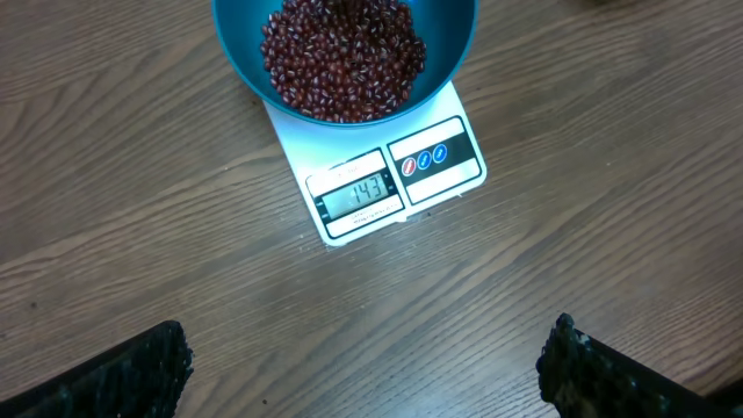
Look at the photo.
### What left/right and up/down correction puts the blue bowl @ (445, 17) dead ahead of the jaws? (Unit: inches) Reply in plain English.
Approximately 2.1 inches to the right and 3.1 inches up.

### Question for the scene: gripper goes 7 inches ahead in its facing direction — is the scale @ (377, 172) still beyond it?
Yes.

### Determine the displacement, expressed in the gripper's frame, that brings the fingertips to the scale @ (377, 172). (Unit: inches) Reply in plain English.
The TCP reaches the scale @ (377, 172) after a tool-frame translation of 0.2 inches to the right, 1.5 inches down and 8.9 inches forward.

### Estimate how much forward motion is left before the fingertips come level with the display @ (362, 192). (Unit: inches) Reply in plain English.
The display @ (362, 192): 8.6 inches.

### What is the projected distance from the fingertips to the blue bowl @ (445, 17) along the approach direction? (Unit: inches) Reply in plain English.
Roughly 9.6 inches.

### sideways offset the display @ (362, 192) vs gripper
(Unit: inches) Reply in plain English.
0.3 inches to the left.

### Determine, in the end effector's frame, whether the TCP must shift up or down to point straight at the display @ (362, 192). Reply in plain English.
To aim directly at the display @ (362, 192), the end effector must shift, in its own frame, down.

